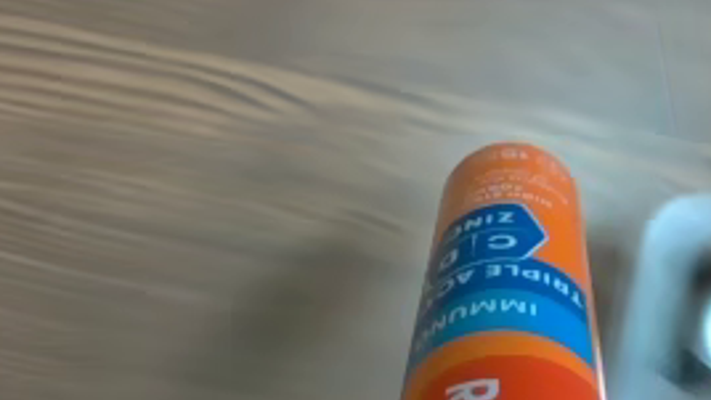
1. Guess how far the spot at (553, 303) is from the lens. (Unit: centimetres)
Approximately 11.2 centimetres.
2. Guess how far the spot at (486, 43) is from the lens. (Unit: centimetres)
Approximately 36.1 centimetres.
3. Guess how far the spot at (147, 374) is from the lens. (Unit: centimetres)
Approximately 36.4 centimetres.
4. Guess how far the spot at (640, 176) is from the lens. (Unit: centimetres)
Approximately 35.5 centimetres.
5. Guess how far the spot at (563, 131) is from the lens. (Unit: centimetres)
Approximately 35.8 centimetres.
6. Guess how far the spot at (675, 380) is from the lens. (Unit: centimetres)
Approximately 35.1 centimetres.
